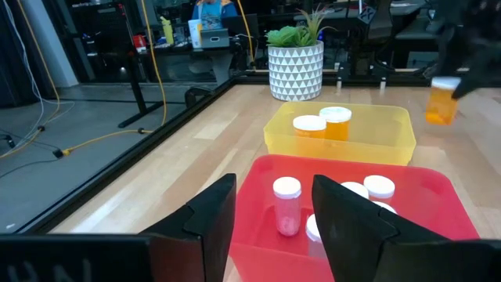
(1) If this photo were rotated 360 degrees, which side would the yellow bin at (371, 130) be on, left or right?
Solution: Right
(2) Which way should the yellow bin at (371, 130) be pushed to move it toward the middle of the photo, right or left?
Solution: Left
